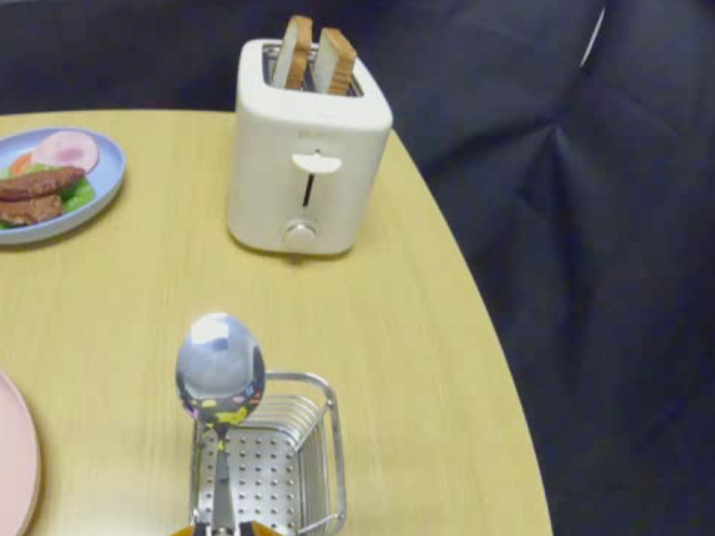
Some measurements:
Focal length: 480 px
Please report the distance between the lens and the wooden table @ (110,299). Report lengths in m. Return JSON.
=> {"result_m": 0.365}
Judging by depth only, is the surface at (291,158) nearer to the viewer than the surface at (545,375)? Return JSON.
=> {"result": true}
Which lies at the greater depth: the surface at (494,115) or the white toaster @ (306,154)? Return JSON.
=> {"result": "surface at (494,115)"}
